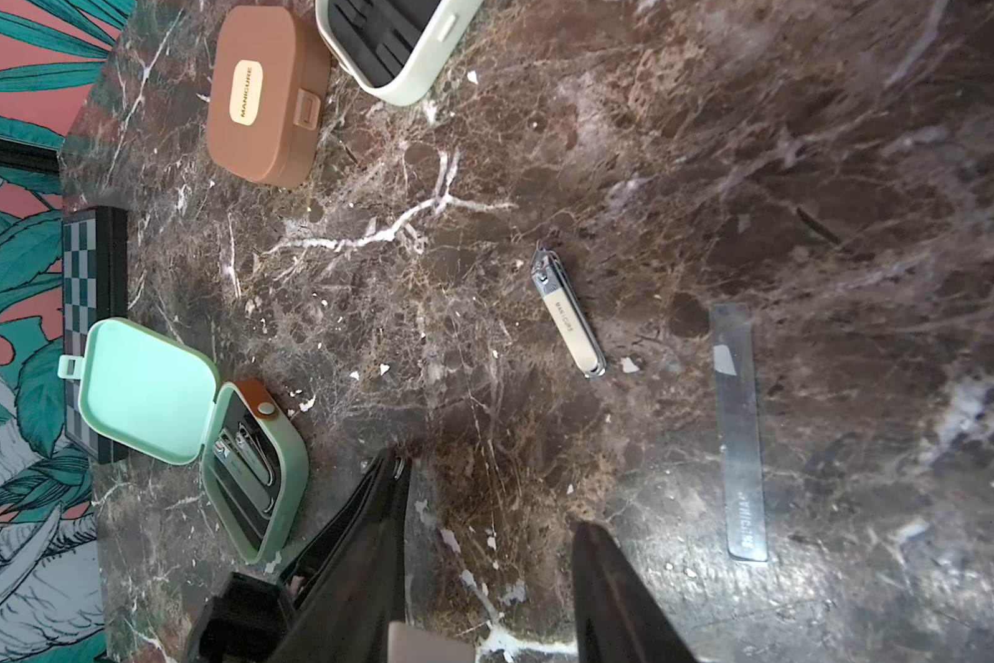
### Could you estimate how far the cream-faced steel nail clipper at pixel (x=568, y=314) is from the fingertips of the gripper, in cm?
Around 10.8 centimetres, I'd say.

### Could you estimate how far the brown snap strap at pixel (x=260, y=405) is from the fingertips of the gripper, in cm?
Around 27.8 centimetres, I'd say.

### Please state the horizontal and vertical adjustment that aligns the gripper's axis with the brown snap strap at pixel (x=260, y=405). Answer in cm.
It's 16.8 centimetres left and 11.6 centimetres down.

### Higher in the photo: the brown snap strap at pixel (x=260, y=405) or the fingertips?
In the photo, the brown snap strap at pixel (x=260, y=405) appears higher than the fingertips.

